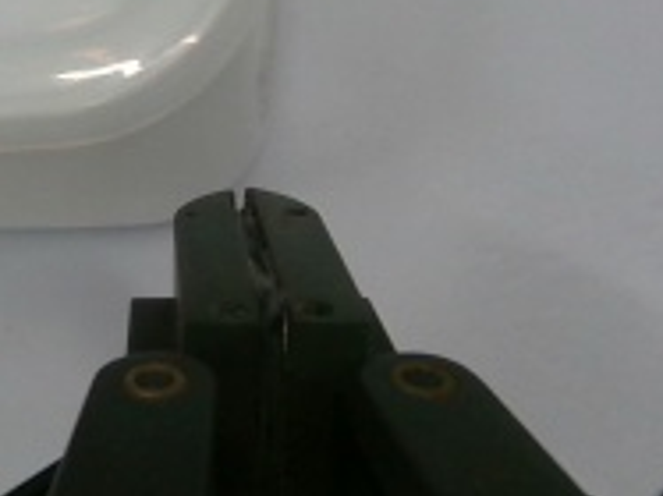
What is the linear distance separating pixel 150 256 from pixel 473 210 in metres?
0.068

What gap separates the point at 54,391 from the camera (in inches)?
6.13

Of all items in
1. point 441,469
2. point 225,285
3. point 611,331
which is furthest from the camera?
point 611,331

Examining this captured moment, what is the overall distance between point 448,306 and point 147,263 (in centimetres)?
6.2

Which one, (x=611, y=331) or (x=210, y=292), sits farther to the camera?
(x=611, y=331)

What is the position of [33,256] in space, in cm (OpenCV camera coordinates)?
(-6.6, 0.2, 16.4)

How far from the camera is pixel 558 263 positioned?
0.534 ft

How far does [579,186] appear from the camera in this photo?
0.167 meters

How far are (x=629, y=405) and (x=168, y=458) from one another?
0.116 m

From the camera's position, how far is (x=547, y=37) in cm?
17.7

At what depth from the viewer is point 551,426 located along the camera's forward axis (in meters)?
0.154

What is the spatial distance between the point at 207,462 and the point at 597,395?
0.112m

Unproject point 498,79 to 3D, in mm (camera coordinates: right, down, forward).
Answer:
(35, -36, 174)

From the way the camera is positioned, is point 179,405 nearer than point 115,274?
Yes

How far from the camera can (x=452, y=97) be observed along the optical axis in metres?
0.173

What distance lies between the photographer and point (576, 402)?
6.11 inches

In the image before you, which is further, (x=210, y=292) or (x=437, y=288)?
(x=437, y=288)

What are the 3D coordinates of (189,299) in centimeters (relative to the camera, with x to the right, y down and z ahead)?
(-1.5, 0.5, 8.1)

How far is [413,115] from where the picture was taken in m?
0.172

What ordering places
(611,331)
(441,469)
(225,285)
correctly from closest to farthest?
(441,469) < (225,285) < (611,331)

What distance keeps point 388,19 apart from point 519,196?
0.050m

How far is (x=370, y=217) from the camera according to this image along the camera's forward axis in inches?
6.52

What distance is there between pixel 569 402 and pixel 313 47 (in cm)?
9.0
